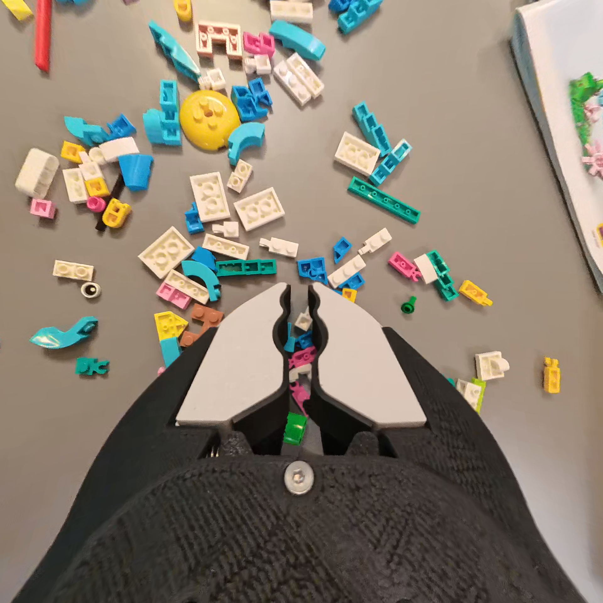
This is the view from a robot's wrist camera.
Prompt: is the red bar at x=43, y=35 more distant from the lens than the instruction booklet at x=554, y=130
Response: no

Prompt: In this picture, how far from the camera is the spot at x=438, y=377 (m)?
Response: 0.08 m

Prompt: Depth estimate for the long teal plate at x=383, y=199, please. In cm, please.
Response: 15 cm

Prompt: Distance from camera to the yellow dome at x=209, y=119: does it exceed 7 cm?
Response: yes

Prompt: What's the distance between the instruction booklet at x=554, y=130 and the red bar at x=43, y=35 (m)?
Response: 0.30 m

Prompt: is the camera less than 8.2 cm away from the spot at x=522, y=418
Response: no

